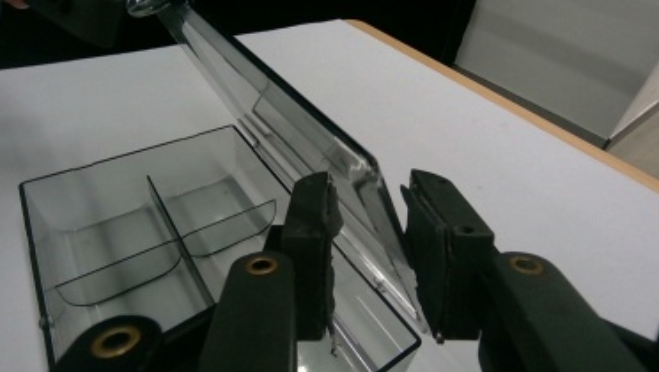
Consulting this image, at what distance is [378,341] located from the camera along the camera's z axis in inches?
7.92

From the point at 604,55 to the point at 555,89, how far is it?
204 mm

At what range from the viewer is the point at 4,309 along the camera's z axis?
20.1 cm

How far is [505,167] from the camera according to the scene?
0.323 m

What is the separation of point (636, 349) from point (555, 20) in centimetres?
169.1

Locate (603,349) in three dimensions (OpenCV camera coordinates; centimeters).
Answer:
(3.6, 2.2, 5.0)

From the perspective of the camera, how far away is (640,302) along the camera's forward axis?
0.232 m

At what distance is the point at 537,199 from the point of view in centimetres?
29.7

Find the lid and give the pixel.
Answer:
(273,119)

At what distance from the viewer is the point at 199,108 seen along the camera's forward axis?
0.355 meters

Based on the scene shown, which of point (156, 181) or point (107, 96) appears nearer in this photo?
point (156, 181)

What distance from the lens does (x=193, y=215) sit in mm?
257

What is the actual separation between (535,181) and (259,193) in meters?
0.223

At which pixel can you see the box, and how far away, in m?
(142,227), 0.244 m

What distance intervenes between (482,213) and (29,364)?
27.7 centimetres

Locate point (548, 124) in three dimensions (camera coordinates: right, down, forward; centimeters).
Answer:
(23.9, -6.7, 41.4)

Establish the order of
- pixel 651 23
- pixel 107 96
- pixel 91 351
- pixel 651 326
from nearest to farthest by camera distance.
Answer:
pixel 91 351 → pixel 651 326 → pixel 107 96 → pixel 651 23

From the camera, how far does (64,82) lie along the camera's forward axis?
14.59 inches

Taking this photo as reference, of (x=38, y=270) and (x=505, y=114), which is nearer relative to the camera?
(x=38, y=270)
